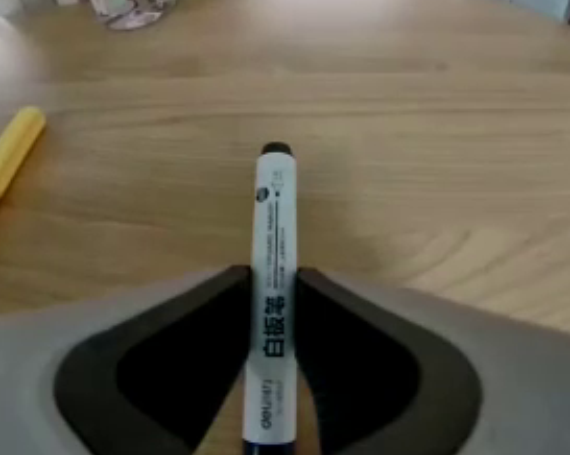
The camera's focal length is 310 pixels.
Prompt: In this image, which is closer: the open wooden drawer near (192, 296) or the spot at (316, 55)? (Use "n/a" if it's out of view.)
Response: n/a

